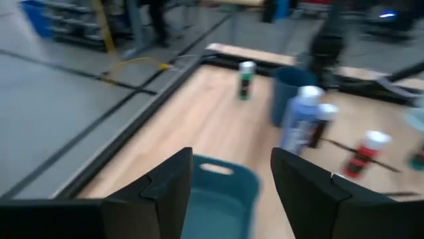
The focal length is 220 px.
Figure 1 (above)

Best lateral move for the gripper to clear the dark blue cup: left.
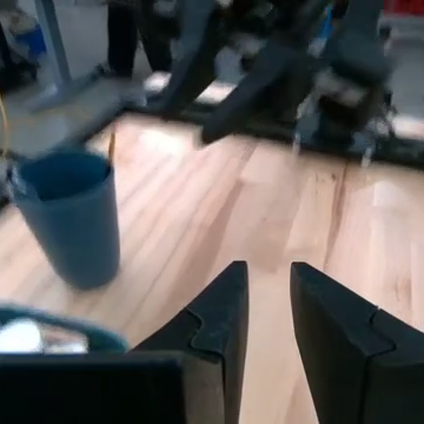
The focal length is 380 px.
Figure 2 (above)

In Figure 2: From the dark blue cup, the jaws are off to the right as seen in the photo.
